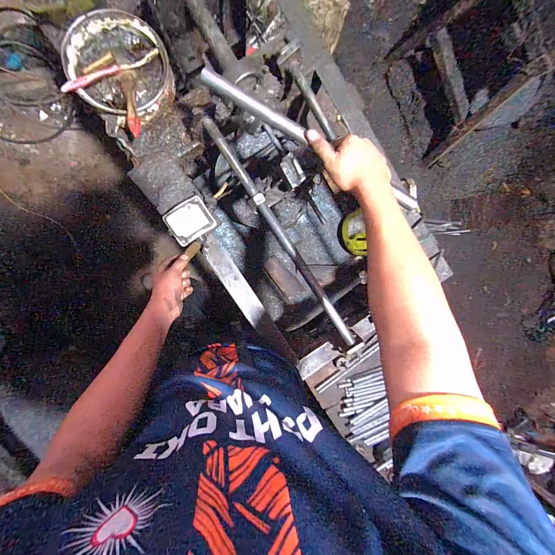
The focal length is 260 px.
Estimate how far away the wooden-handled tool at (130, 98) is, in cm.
47.4
